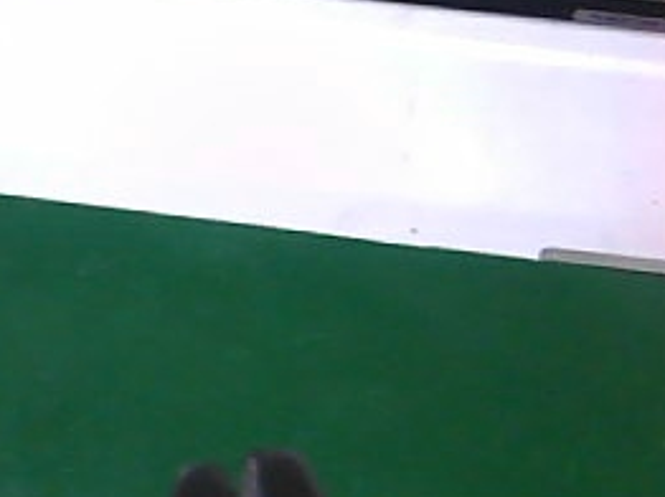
Question: Depth reading at pixel [36, 242]?
Answer: In camera coordinates, pixel [36, 242] has a depth of 14.0 inches.

Question: Looking at this photo, what's the depth of pixel [189, 181]?
Answer: Pixel [189, 181] lies at roughly 18.1 inches from the camera.

Question: closer one? pixel [272, 287] / pixel [194, 13]
Answer: Looking at pixel [272, 287] and pixel [194, 13], what sits nearer the lens is pixel [272, 287].

Question: Pixel [501, 488]: more than 6 inches from the lens or not? Return a boolean.
Answer: True

Question: Find the distance between pixel [69, 493] and pixel [501, 488].
Answer: The vector from pixel [69, 493] to pixel [501, 488] has a length of 4.3 inches.

